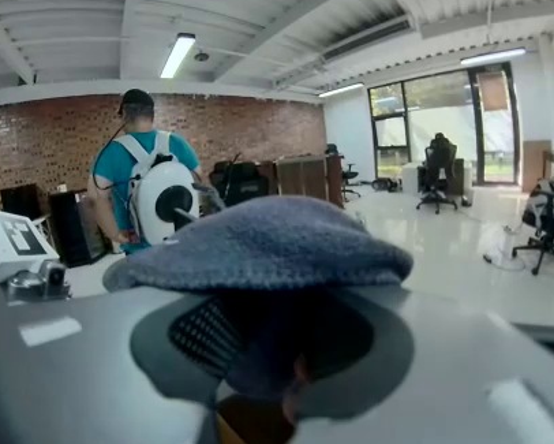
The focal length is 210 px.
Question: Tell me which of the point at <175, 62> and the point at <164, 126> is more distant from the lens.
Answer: the point at <164, 126>

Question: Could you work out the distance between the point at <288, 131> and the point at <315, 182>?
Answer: 7.6ft

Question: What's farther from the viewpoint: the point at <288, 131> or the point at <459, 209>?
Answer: the point at <288, 131>

